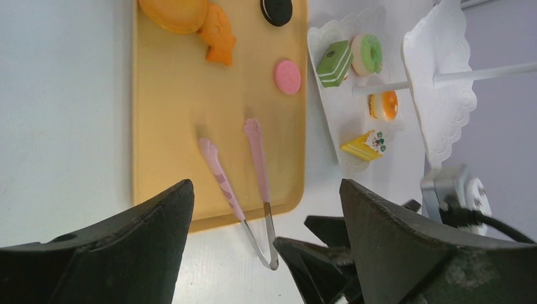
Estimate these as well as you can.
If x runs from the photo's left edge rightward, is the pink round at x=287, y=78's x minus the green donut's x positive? no
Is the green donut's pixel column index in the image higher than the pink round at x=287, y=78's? yes
